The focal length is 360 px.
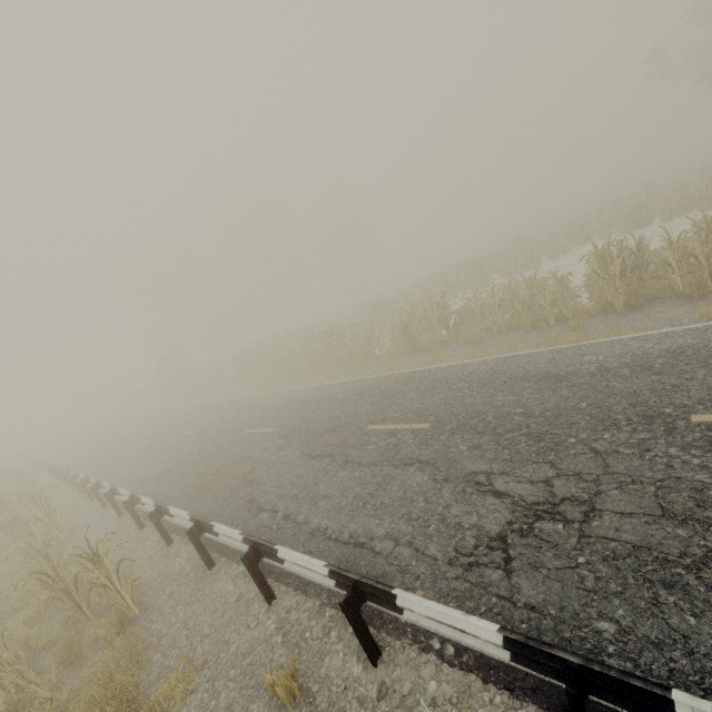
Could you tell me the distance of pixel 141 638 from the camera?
17.1ft

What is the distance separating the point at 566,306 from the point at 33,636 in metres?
14.4

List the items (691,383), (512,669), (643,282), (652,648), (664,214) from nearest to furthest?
1. (652,648)
2. (512,669)
3. (691,383)
4. (643,282)
5. (664,214)

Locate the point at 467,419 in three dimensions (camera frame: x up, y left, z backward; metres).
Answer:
(-1.28, -2.24, -7.12)

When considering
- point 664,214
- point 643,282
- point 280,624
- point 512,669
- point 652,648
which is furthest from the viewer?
point 664,214

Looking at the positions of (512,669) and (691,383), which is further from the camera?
(691,383)

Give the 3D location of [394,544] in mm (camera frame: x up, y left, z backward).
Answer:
(-2638, -537, -4980)

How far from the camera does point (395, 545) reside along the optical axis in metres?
4.95

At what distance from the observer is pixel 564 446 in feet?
17.4

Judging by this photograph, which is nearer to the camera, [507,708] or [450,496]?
[507,708]

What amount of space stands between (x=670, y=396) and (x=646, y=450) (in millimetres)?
1359

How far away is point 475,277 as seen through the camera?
2141 centimetres

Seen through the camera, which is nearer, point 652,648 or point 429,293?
point 652,648

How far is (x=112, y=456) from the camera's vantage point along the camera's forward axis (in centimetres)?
1811

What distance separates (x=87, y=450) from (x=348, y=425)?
22.8m

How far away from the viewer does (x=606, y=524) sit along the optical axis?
393 cm

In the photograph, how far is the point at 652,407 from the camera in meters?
5.29

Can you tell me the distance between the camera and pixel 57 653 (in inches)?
217

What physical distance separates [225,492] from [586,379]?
840cm

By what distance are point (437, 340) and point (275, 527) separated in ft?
32.4
